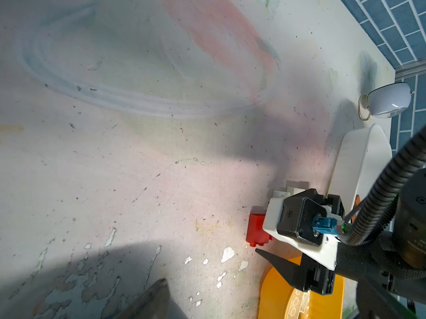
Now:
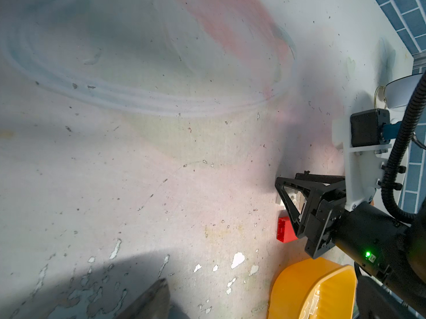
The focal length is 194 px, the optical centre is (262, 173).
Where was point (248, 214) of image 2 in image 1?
[237, 210]
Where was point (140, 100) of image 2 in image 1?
[137, 102]
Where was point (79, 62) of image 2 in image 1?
[84, 68]
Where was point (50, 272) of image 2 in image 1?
[49, 255]
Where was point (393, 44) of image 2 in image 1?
[374, 57]
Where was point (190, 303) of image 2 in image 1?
[181, 295]
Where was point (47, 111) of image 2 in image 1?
[53, 110]
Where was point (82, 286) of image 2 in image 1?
[78, 271]
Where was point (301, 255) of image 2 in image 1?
[290, 254]
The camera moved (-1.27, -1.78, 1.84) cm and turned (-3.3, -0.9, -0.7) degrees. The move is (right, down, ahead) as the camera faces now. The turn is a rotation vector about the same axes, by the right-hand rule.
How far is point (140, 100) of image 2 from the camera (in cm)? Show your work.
Same point in image 1: (137, 102)
Lens distortion: small, but non-square pixels can throw off triangulation
Depth ≈ 16.8 cm
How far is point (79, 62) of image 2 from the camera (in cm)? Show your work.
Same point in image 1: (84, 68)
Lens distortion: small, but non-square pixels can throw off triangulation
Depth ≈ 14.2 cm
